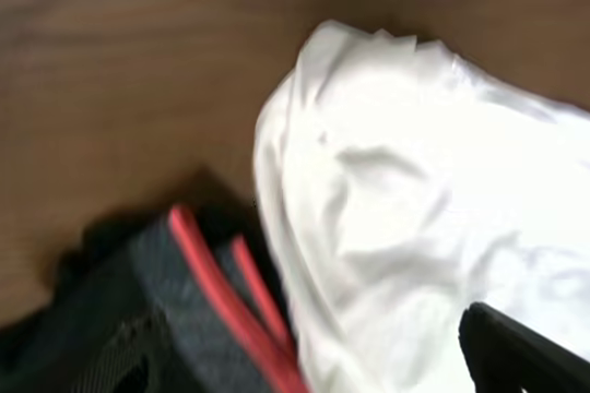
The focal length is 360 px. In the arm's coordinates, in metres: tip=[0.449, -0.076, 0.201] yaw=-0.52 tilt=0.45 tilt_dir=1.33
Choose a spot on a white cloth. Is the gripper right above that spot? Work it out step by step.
White cloth: pixel (455, 192)
Where the gripper would land: (345, 231)
Gap right in the image ≈ 0.087 m
Gap up in the image ≈ 0.033 m
Image right, in the arm's axes = (cos(yaw), sin(yaw)) = (cos(-0.52), sin(-0.52)) = (0.868, -0.497)
Image up, in the arm's axes = (-sin(yaw), cos(yaw)) = (0.497, 0.868)
Move = gap right * image right + gap up * image up = 0.087 * (0.868, -0.497) + 0.033 * (0.497, 0.868) = (0.092, -0.015) m
Goal = tip + move = (0.449, -0.076) + (0.092, -0.015) = (0.541, -0.091) m
Length of the move = sqrt(0.092^2 + (-0.015)^2) = 0.093 m
Lined up (within 0.02 m)? 0.093 >= 0.02, so no
